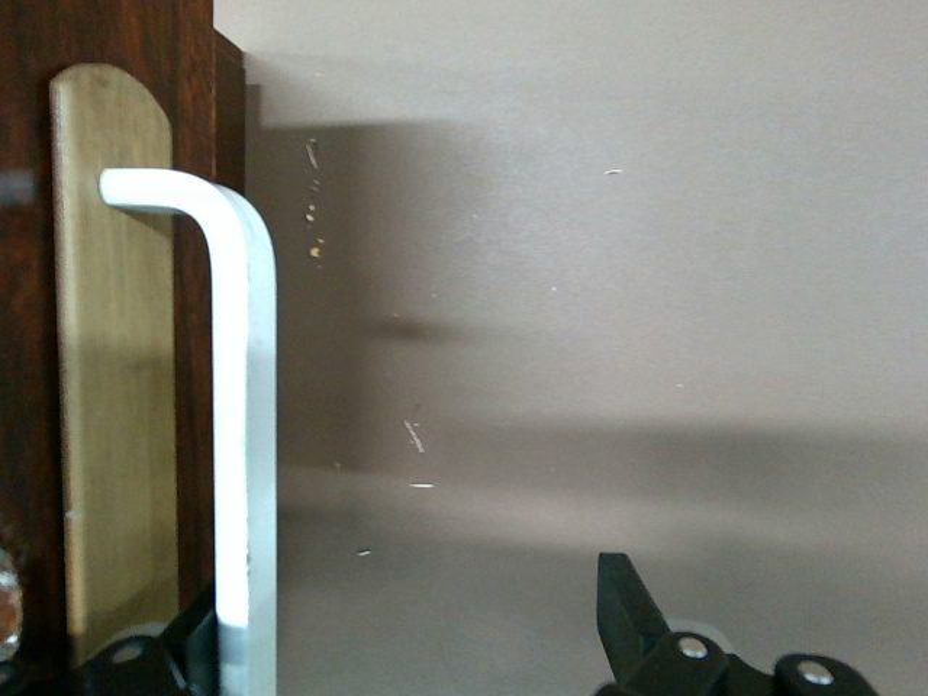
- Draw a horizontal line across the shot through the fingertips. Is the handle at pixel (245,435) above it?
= yes
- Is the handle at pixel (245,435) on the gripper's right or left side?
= left
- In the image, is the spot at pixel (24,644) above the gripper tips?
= no
